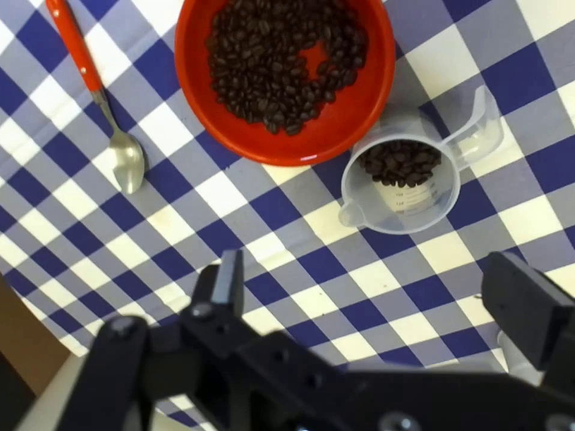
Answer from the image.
The point at (60, 244) appears at a camera distance of 22.7 in.
In camera coordinates, the point at (169, 312) has a depth of 24.1 in.
How much farther the point at (114, 261) is than the cup at (415, 214) from the camera: 7.6 in.
The depth of the point at (280, 381) is 3.3 in.
As the crow flies, the point at (280, 381) to the point at (169, 312) is 22.2 in.
The distance from the camera to the point at (323, 323) is 22.2 in.
